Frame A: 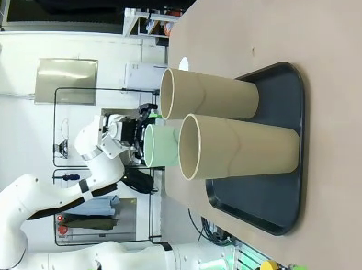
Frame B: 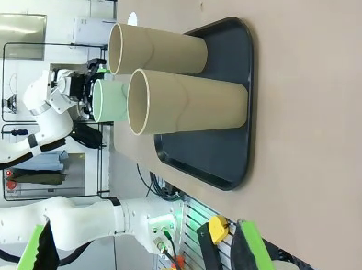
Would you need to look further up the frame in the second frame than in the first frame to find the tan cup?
yes
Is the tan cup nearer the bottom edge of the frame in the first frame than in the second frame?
yes
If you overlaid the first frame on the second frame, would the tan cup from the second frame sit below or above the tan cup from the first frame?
above
